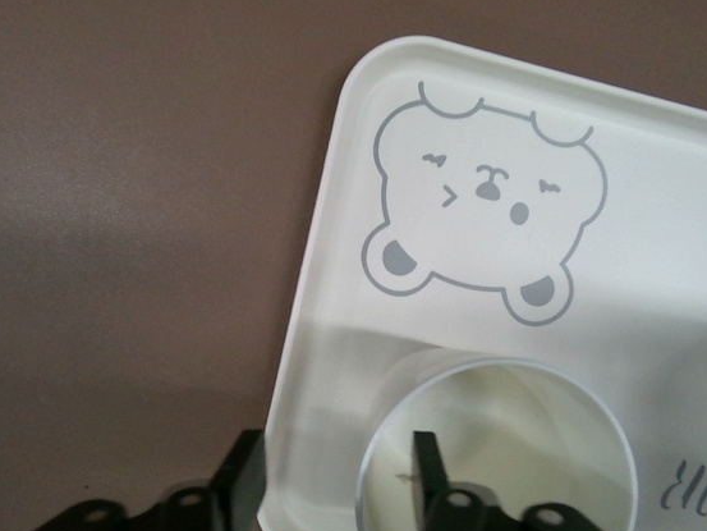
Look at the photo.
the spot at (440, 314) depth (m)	0.21
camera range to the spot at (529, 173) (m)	0.21
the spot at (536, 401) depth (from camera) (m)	0.19
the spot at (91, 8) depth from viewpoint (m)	0.21
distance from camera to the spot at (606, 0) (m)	0.22
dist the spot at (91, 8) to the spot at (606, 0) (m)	0.22
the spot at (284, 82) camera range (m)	0.21
